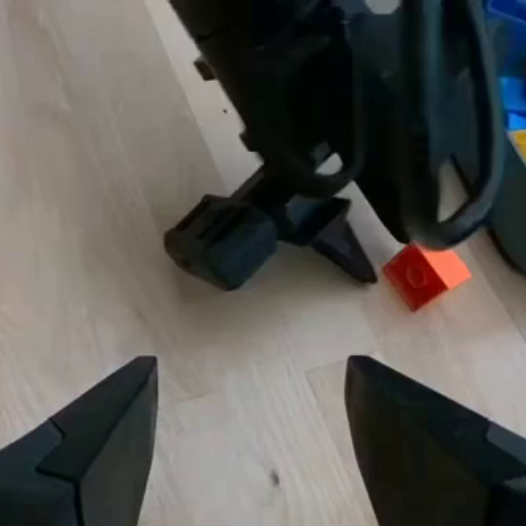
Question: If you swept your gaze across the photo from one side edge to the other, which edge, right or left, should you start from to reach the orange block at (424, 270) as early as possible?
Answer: Right

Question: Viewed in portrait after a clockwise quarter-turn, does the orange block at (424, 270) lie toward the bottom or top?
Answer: Bottom

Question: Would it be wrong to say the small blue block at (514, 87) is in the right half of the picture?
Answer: No

